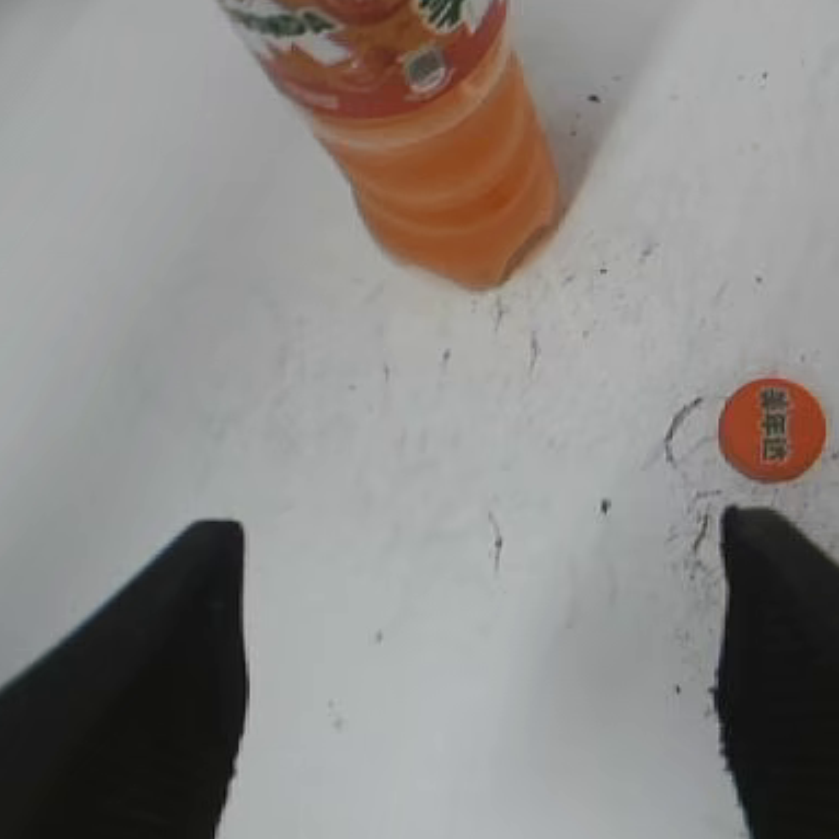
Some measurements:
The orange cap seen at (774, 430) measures 29 millimetres across.
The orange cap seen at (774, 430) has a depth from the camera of 305 millimetres.
